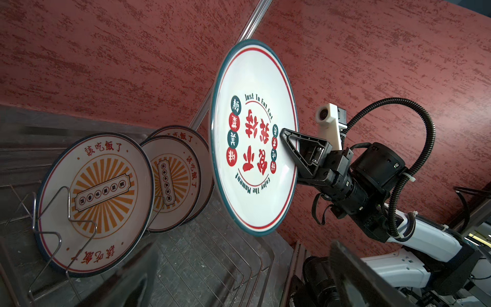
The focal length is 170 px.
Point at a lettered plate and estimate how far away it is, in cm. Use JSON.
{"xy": [253, 105], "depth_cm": 20.3}
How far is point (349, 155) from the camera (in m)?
0.260
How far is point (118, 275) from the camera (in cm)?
7.0
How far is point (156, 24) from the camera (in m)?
0.523
